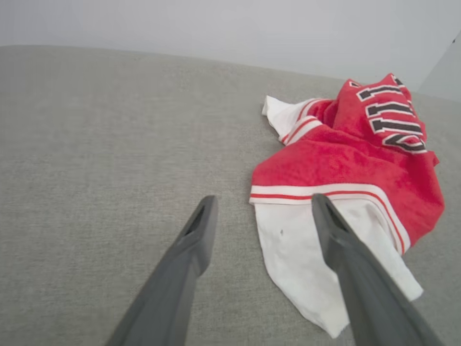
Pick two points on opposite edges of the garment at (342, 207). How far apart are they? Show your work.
Physical size ≈ 15.3 cm
Opposite edges: (257, 225), (439, 188)
Size in the image = √((439 − 257)² + (225 − 188)²) = 186 px
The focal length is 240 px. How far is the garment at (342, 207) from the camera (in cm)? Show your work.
Distance = focal length × physical size / size in the image = 240 × 15.3 / 186 = 19.7 cm
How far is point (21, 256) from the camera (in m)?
0.162
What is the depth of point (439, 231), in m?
0.238
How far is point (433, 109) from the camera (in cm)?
40.0
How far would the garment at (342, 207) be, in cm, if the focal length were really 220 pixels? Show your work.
Distance = focal length × physical size / size in the image = 220 × 15.3 / 186 = 18.1 cm
